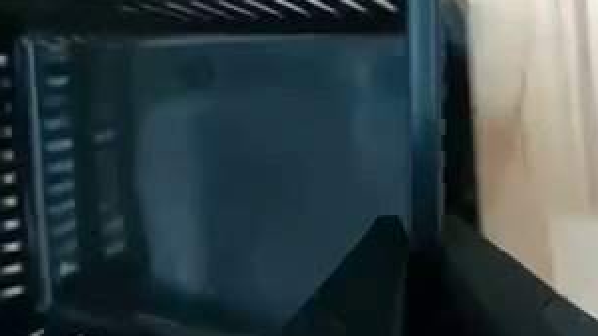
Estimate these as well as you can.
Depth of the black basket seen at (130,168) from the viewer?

Roughly 7.9 in.

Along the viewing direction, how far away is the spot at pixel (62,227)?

Roughly 8.3 in.

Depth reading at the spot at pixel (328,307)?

Roughly 2.9 in.

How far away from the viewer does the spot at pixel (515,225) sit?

Roughly 9.2 in.

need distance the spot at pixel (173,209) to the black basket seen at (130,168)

Roughly 0.8 in.

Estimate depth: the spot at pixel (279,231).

Roughly 7.0 in.

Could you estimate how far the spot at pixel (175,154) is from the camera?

Roughly 7.6 in.

